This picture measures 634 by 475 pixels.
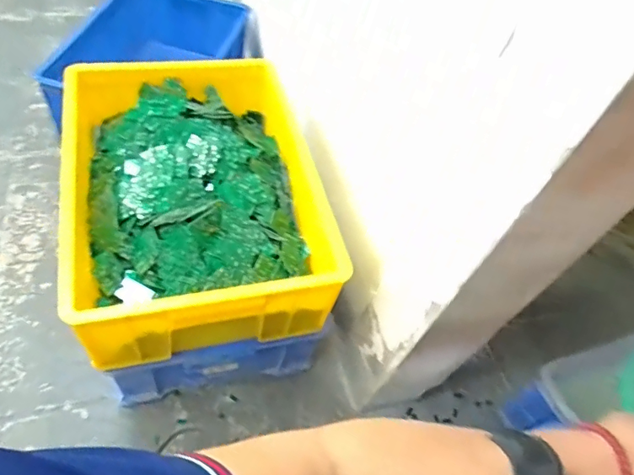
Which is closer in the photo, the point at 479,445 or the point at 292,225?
the point at 479,445

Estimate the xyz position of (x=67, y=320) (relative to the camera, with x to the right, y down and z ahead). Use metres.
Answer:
(-0.277, 0.092, 0.514)

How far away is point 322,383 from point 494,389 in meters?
0.321

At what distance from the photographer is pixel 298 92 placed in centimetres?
207.9

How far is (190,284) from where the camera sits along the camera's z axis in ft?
1.998

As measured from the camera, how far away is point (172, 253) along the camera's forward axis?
628 mm

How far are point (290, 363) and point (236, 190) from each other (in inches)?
12.93

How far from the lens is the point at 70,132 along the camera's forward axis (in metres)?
0.649

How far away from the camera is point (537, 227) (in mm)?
439

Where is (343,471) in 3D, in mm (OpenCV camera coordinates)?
(15, 137, 285)

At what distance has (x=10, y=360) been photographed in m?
0.805

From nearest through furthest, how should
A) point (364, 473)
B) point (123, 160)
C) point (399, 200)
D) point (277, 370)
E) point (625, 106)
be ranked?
point (364, 473)
point (625, 106)
point (123, 160)
point (277, 370)
point (399, 200)

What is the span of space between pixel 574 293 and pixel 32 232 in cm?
115.0

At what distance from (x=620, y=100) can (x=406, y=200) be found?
6.288 feet

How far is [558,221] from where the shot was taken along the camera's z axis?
0.437 meters

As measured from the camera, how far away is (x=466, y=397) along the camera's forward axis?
2.960ft

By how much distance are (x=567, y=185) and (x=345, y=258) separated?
0.966ft

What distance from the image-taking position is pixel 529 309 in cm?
106.5

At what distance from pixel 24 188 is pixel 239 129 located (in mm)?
577

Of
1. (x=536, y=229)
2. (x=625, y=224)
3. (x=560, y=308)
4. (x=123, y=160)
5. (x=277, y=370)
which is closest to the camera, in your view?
(x=536, y=229)

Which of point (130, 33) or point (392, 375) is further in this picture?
point (130, 33)

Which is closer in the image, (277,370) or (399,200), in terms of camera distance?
(277,370)

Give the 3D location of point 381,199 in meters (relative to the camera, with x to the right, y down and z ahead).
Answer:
(0.304, -0.184, 2.348)
